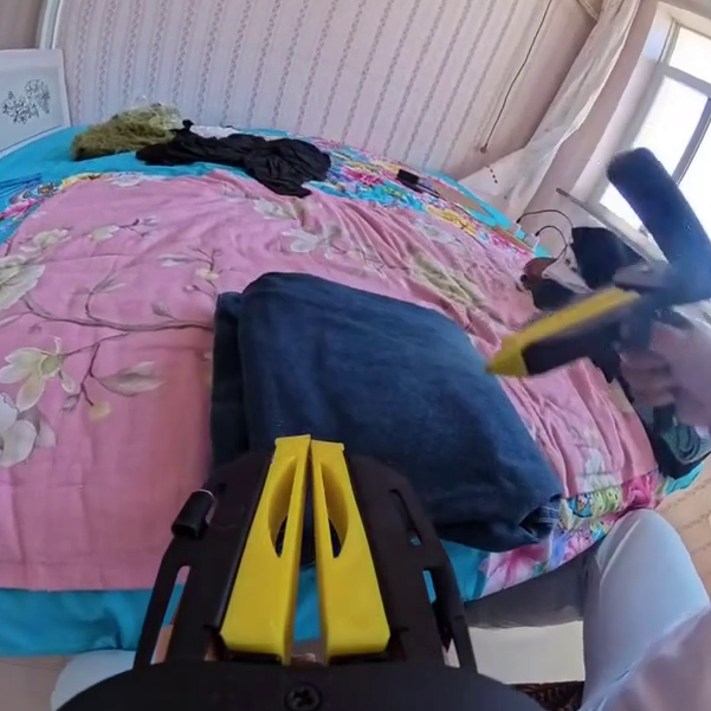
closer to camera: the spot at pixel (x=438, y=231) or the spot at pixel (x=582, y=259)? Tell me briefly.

The nearer one is the spot at pixel (x=582, y=259).

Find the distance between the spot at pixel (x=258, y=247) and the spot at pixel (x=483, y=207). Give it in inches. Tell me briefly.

I'd say 63.2 inches.

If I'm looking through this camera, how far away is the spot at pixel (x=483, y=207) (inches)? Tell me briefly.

Somewhere near 68.0 inches.

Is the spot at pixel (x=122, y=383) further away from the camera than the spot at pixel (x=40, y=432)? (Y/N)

Y

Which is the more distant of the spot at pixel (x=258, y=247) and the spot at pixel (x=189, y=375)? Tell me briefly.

The spot at pixel (x=258, y=247) is farther.

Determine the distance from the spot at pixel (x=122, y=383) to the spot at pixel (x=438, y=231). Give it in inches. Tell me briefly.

About 34.0 inches apart.

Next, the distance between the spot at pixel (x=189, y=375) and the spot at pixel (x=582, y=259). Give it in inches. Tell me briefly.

About 35.4 inches apart.

